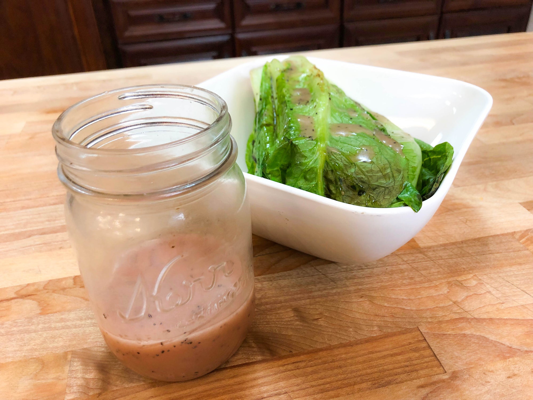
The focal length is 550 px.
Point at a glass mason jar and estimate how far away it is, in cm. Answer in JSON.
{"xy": [158, 225], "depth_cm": 23.7}
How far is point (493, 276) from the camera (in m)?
0.30
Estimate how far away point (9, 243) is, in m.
0.34
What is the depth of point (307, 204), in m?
0.27
